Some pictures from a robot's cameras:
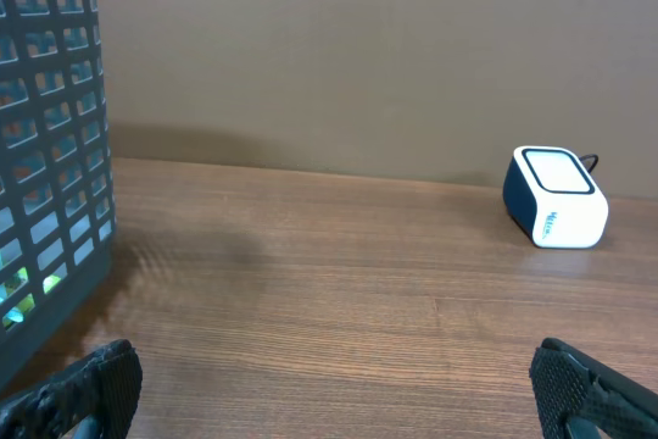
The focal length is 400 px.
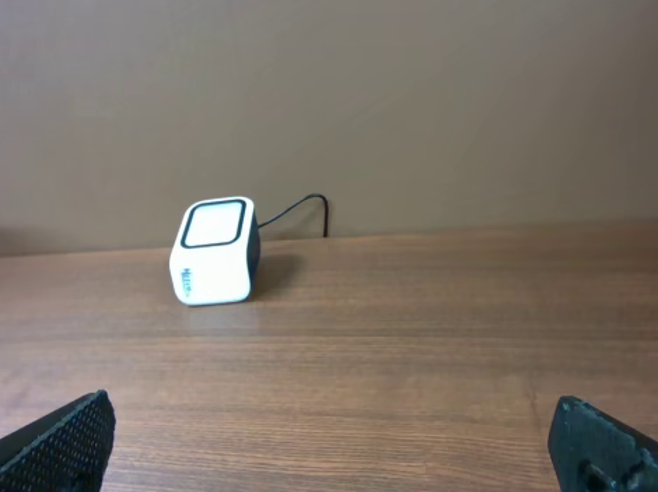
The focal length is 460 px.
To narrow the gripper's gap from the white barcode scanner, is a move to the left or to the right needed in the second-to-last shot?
right

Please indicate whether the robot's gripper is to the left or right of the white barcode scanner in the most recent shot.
right

